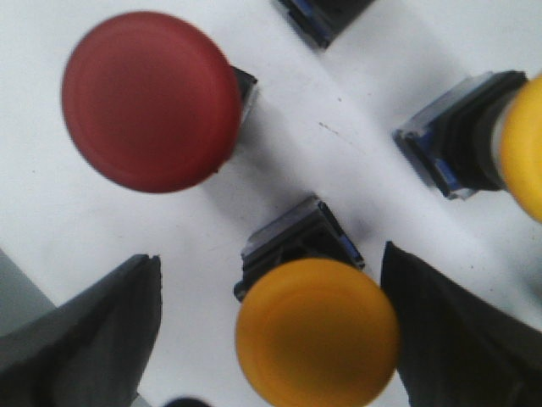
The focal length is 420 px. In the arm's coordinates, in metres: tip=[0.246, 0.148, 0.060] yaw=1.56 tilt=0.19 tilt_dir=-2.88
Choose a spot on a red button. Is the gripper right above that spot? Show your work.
Red button: at (151, 97)
Where the gripper would land: (270, 305)
Error right in the picture ≈ -0.026 m
Error up in the picture ≈ 0.055 m
Picture right, in the arm's axes = (cos(yaw), sin(yaw)) = (cos(1.56), sin(1.56)) = (0.011, 1.000)
Picture up, in the arm's axes = (-sin(yaw), cos(yaw)) = (-1.000, 0.011)
Move = error right · picture right + error up · picture up = -0.026 · (0.011, 1.000) + 0.055 · (-1.000, 0.011) = (-0.055, -0.025) m
Target = tip + move = (0.246, 0.148) + (-0.055, -0.025) = (0.191, 0.123) m
Length of the move = √((-0.055)² + (-0.025)²) = 0.060 m
Lined up (within 0.02 m)? 0.060 ≥ 0.02, so no
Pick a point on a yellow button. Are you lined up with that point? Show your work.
Yellow button: at (317, 337)
Where the gripper would land: (270, 305)
Error right in the picture ≈ 0.011 m
Error up in the picture ≈ 0.003 m
Picture right, in the arm's axes = (cos(yaw), sin(yaw)) = (cos(1.56), sin(1.56)) = (0.011, 1.000)
Picture up, in the arm's axes = (-sin(yaw), cos(yaw)) = (-1.000, 0.011)
Move = error right · picture right + error up · picture up = 0.011 · (0.011, 1.000) + 0.003 · (-1.000, 0.011) = (-0.003, 0.011) m
Target = tip + move = (0.246, 0.148) + (-0.003, 0.011) = (0.243, 0.159) m
Length of the move = √((-0.003)² + 0.011²) = 0.011 m
Lined up (within 0.02 m)? 0.011 < 0.02, so yes
